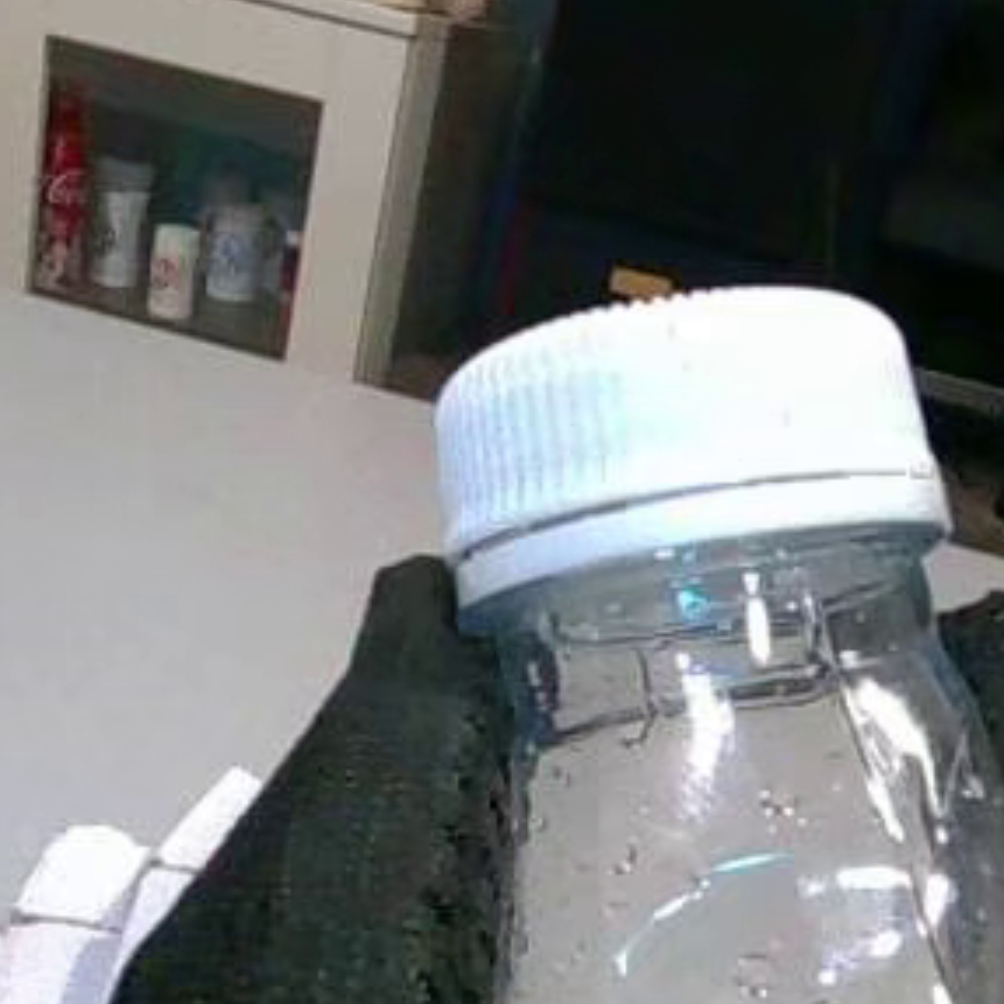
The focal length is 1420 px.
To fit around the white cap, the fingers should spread 0.014 m.
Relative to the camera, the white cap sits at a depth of 0.081 m.
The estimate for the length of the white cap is 0.030 m.
